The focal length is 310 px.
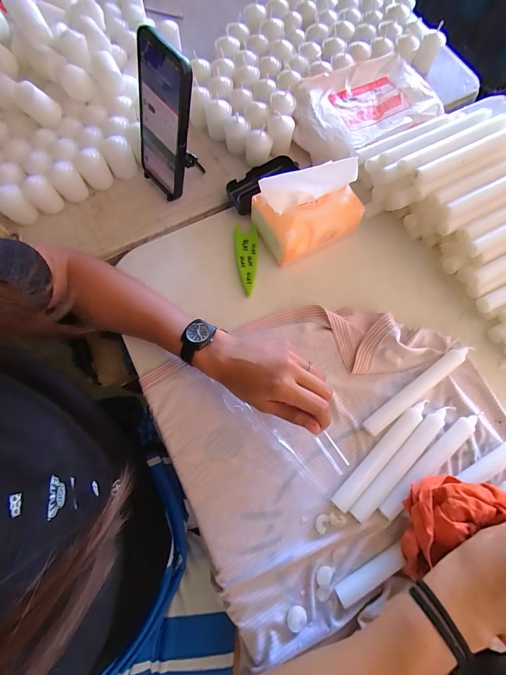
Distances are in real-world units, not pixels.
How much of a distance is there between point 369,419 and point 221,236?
1.025 feet

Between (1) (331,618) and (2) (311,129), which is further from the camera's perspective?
(2) (311,129)

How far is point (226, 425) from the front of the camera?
14.52 inches

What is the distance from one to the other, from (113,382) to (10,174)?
551 millimetres

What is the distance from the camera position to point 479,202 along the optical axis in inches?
14.88

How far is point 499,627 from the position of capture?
0.245 metres

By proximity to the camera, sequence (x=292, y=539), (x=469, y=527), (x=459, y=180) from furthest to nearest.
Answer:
(x=459, y=180)
(x=292, y=539)
(x=469, y=527)

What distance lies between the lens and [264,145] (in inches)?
17.89

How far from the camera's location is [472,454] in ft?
1.187

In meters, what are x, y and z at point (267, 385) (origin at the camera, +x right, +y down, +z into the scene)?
(0.014, 0.047, 0.302)

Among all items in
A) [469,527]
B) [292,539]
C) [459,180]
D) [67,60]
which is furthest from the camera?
[67,60]

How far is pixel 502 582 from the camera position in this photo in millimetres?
245

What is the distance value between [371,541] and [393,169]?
42.5cm

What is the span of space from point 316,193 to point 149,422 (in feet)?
1.426

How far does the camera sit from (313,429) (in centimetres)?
31.3

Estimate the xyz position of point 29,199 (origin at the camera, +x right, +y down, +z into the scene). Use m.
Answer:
(-0.305, -0.188, 0.426)

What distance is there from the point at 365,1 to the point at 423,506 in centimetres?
77.7

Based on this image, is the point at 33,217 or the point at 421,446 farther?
the point at 33,217

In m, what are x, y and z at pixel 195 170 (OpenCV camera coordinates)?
(-0.085, -0.249, 0.466)

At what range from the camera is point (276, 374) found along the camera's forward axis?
11.90 inches

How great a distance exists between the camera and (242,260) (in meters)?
0.424

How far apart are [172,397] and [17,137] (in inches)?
16.70

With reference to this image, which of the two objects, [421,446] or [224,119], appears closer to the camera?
[421,446]
